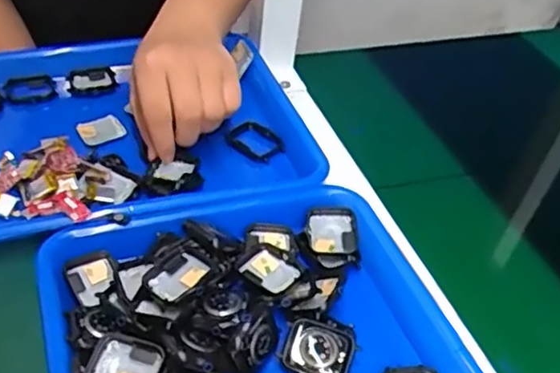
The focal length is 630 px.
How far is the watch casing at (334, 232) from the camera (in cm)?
47.6
